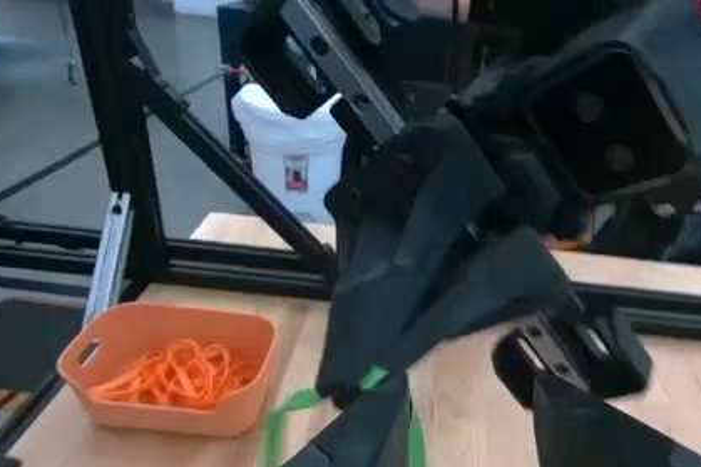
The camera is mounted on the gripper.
Input: How long is the orange basket located at <133, 332> in actual size? Use centimeters. Tell me briefly.
Output: About 16 centimetres.
Input: How far away does the orange basket located at <133, 332> sit from the point where this was shot? Use centimeters. Answer in a sentence.
Output: The orange basket located at <133, 332> sits about 47 centimetres away.
